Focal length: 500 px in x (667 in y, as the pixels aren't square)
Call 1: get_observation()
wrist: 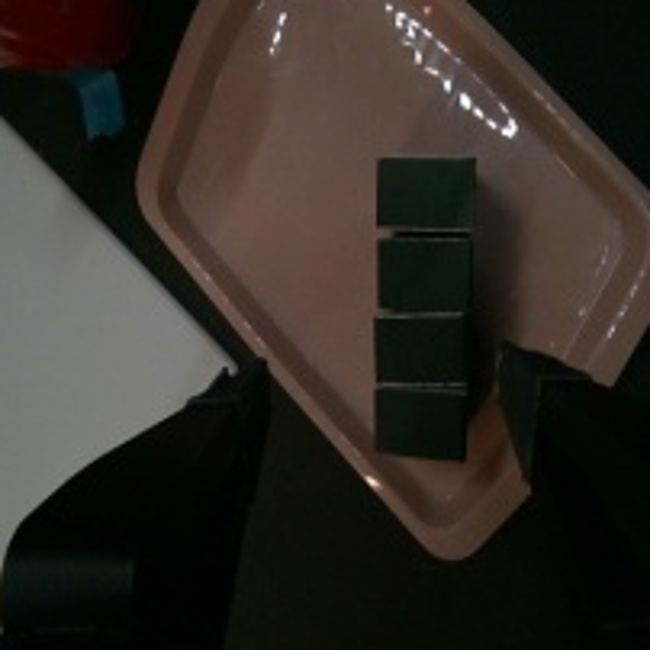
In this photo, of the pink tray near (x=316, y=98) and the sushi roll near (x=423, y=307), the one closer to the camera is the sushi roll.
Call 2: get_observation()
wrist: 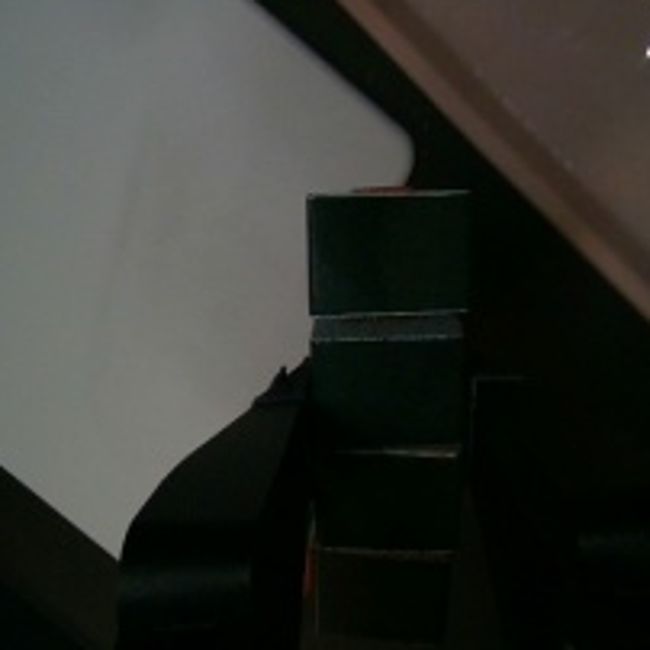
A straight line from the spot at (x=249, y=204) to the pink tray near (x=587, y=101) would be 142 mm long.
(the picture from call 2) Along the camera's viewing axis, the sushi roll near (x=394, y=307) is 106 mm out.
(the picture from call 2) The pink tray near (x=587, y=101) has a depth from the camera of 171 mm.
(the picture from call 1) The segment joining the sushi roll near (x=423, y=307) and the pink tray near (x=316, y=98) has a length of 92 mm.
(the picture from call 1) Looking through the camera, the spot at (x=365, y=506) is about 246 mm away.
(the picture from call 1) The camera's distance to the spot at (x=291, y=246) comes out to 243 mm.
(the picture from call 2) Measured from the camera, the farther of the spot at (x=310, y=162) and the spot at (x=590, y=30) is the spot at (x=310, y=162).
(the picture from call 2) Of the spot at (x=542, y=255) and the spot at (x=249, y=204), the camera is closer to the spot at (x=542, y=255).
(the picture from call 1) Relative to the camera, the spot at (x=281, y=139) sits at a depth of 239 mm.
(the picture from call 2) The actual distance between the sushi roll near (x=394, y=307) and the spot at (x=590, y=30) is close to 120 mm.
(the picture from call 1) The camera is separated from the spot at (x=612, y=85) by 194 mm.
